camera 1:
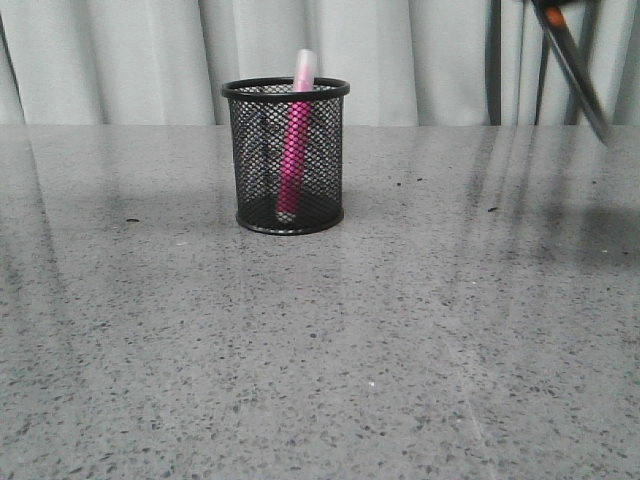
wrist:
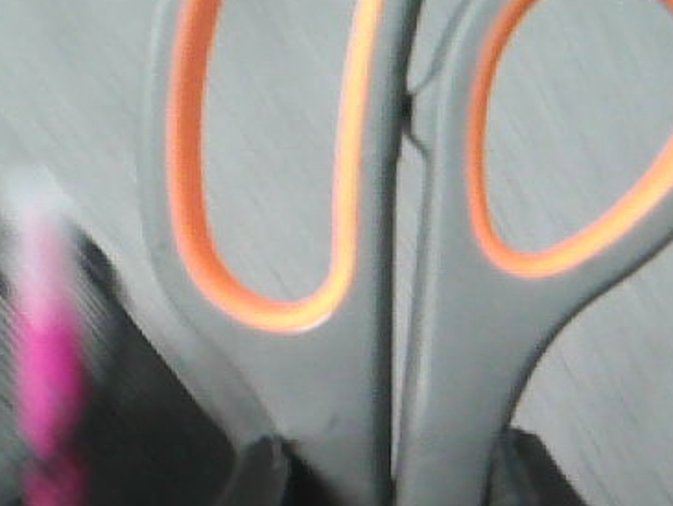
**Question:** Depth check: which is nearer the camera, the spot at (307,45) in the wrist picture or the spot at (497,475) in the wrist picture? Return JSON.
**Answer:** {"estimate": "spot at (497,475) in the wrist picture"}

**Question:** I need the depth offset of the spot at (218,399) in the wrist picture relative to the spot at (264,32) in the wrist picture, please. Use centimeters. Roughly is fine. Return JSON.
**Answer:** {"estimate_cm": -14}

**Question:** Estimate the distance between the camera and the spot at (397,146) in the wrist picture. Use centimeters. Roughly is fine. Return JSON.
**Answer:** {"estimate_cm": 13}

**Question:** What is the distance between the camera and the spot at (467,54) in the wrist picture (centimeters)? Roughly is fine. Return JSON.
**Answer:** {"estimate_cm": 12}

